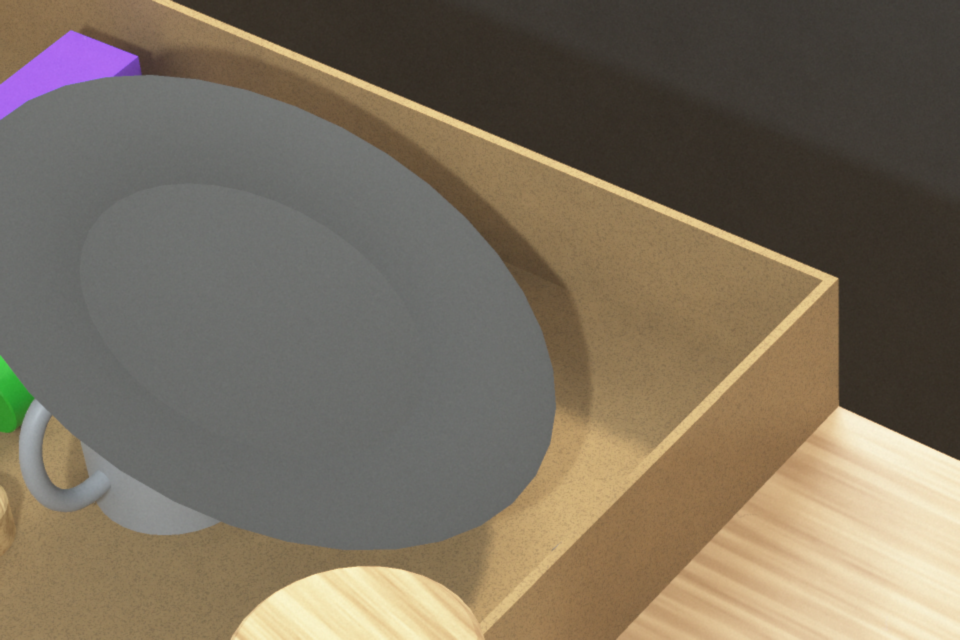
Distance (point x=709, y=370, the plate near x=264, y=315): 0.7 feet
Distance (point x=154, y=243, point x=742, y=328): 0.9 feet
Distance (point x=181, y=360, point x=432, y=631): 1.4 feet
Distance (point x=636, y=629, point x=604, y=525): 0.2 feet
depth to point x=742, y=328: 4.2 feet
